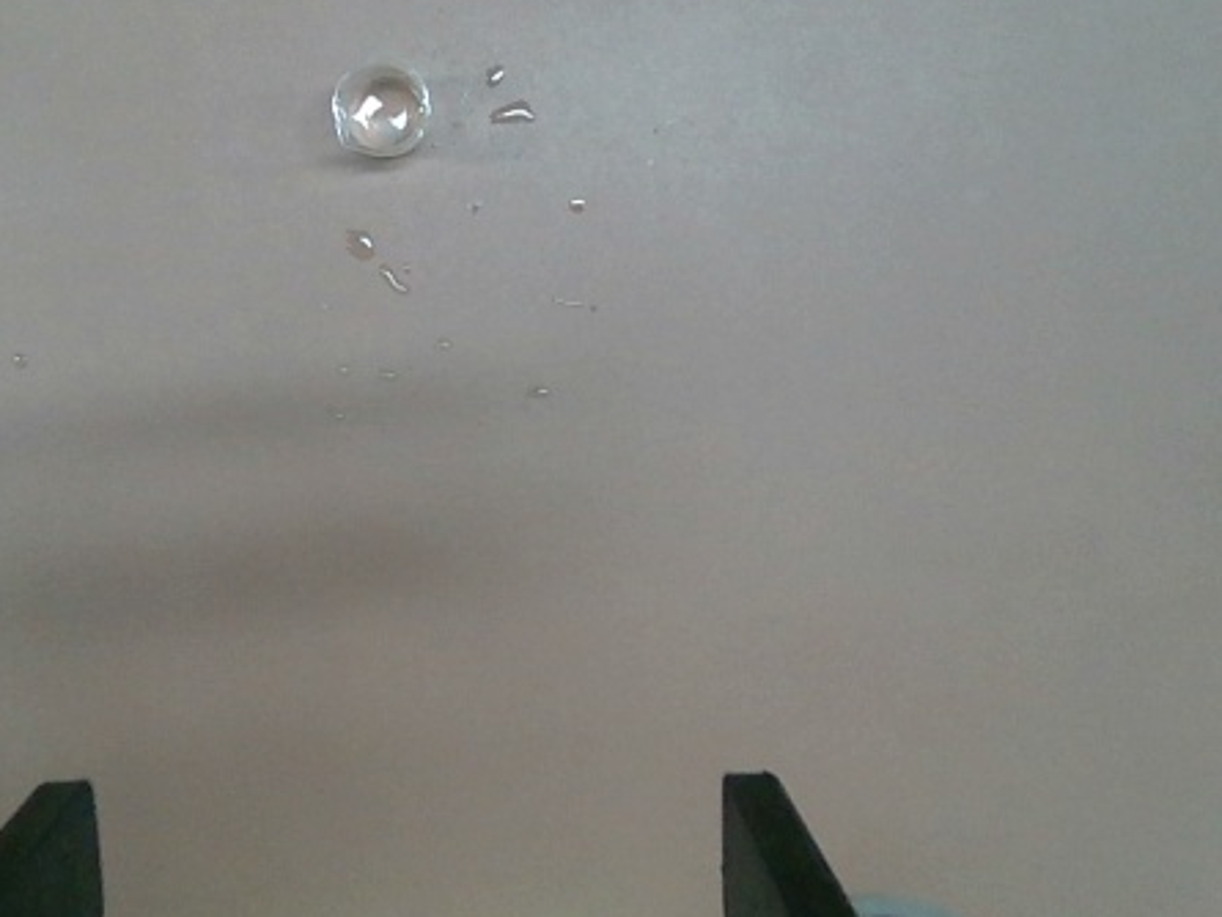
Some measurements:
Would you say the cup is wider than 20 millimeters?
Yep.
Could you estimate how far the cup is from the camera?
609 millimeters.
